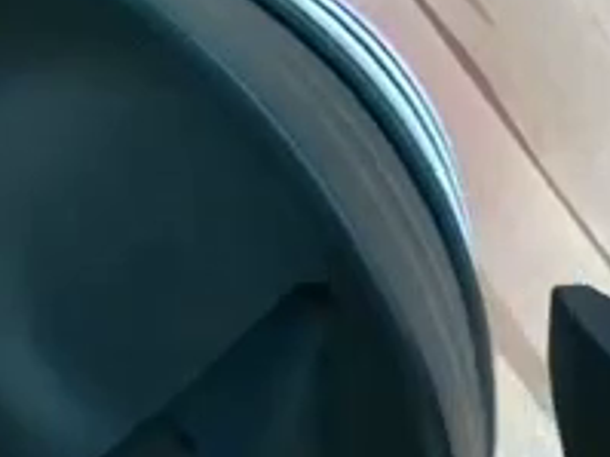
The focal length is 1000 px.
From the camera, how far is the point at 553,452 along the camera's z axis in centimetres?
32.3

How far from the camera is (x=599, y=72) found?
0.297m

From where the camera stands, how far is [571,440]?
0.099 meters

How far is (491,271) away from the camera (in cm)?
31.4

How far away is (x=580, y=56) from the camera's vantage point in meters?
0.297

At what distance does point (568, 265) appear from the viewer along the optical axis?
12.20 inches
